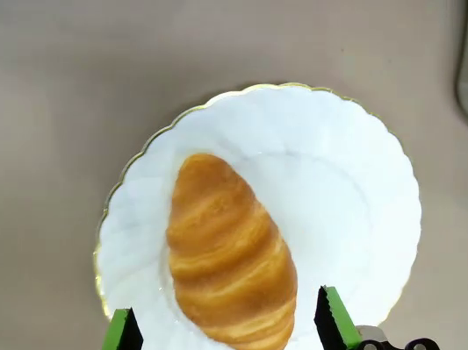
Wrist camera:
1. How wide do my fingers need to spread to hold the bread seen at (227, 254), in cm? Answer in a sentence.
A gripper closing on the bread seen at (227, 254) needs an opening of about 6.5 cm.
